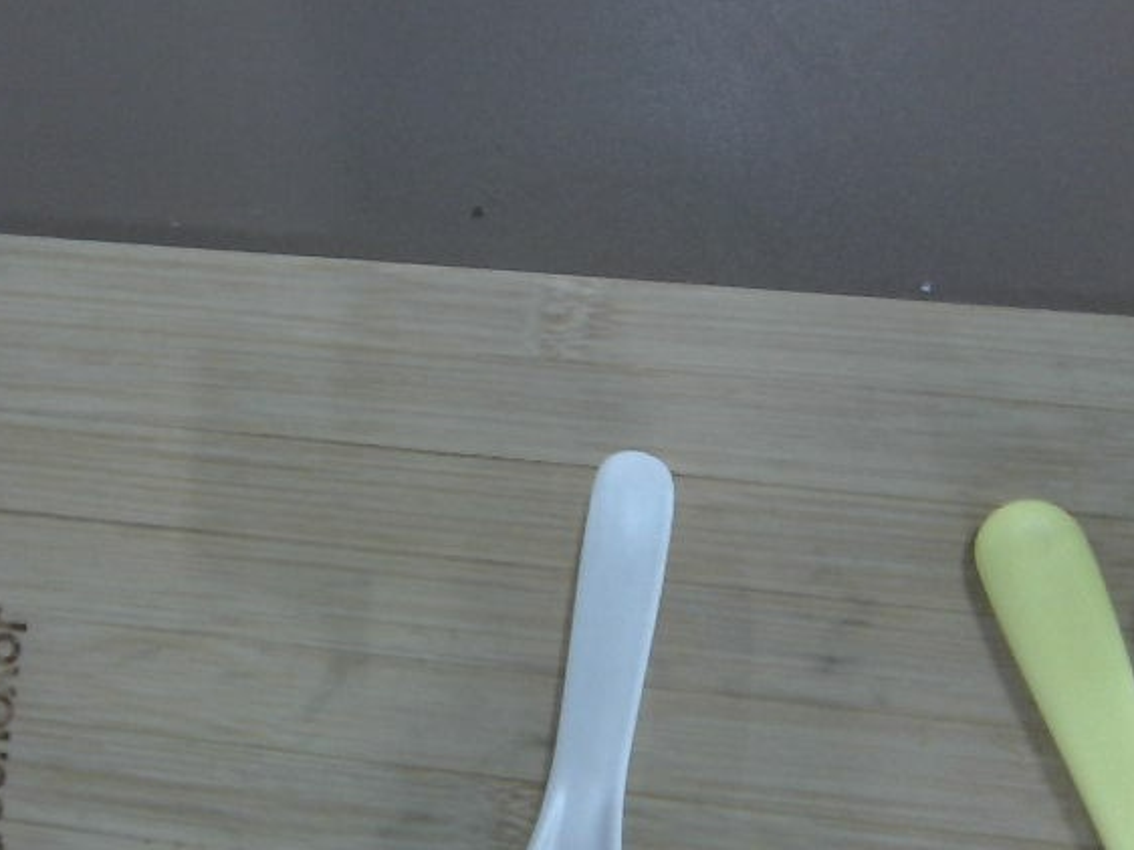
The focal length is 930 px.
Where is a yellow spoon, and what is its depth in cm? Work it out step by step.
Position in the image: (1070, 649)
Endpoints: (1031, 697), (1131, 660)
Apparent span = √((1131 - 1031)² + (697 - 660)²) = 107 px
Physical span ≈ 2.1 cm
Distance from the camera = focal length × physical span / apparent span = 930 × 2.1 / 107 = 18.3 cm
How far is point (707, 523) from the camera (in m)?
0.200
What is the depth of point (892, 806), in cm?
19.3
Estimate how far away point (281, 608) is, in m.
0.206
